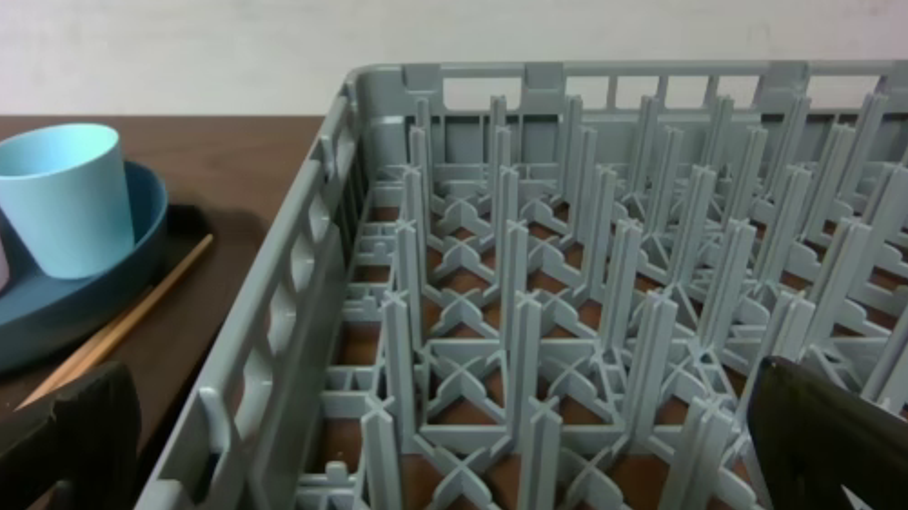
Hooking the light blue cup and towing it leftward across the picture would take it which way, toward the centre or away from the centre?
[a] toward the centre
[b] away from the centre
[b]
If a tag for the gripper must sit beside it facing away from the light blue cup, should it go on the gripper's right or left side?
[a] right
[b] left
[a]
